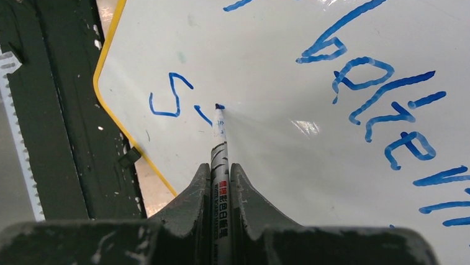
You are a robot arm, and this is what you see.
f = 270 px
How much lateral travel brings the tool tip in line with the black rail @ (61, 106), in inches? Return JSON. Count right as positive. Answer: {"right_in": -7.6}
How far is the marker @ (219, 162) laterally from where the fingertips are, in inches? Return JSON. Use signs: + is right. Answer: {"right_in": -0.1}
How far is the black rail @ (61, 106) from me, looking through this camera, in inches? Return JSON. Answer: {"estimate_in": 12.2}
